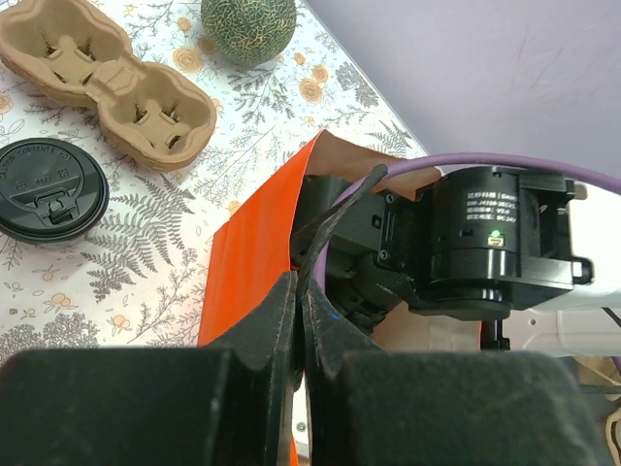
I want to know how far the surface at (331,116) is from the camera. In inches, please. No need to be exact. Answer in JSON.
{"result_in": 23}
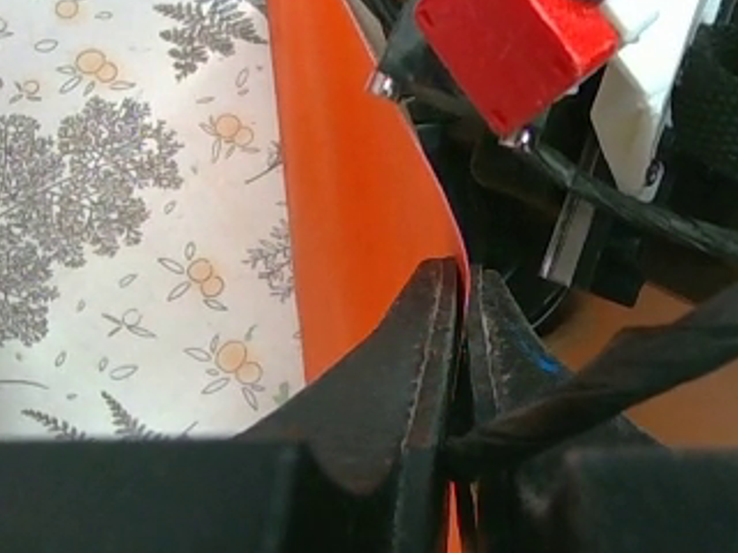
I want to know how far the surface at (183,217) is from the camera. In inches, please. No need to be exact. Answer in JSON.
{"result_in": 15}
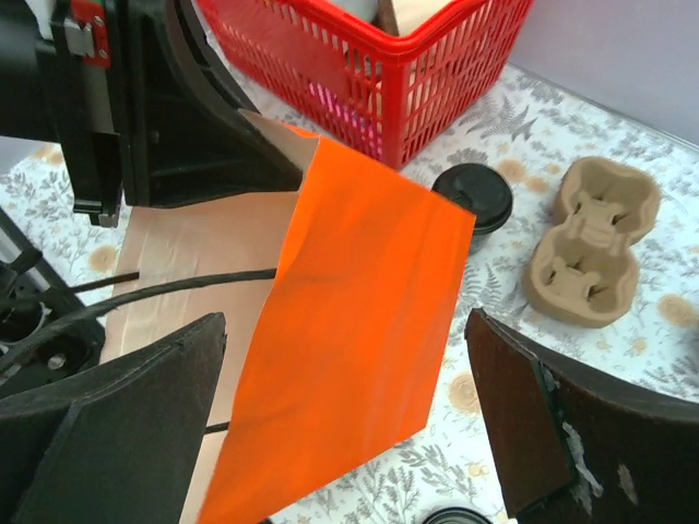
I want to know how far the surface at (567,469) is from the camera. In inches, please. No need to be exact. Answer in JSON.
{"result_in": 3}
